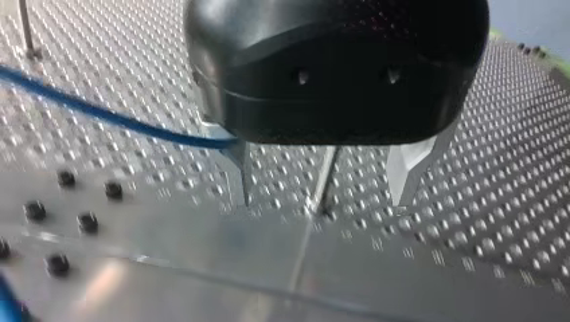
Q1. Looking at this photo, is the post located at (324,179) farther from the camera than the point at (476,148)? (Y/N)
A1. N

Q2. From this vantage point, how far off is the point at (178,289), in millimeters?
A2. Its depth is about 207 mm.

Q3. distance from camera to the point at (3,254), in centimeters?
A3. The depth is 20.2 cm.

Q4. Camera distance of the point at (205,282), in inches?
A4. Somewhere near 8.4 in.

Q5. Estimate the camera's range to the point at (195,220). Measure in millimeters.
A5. It's about 248 mm away.

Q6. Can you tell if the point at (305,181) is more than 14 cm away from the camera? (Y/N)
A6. Y

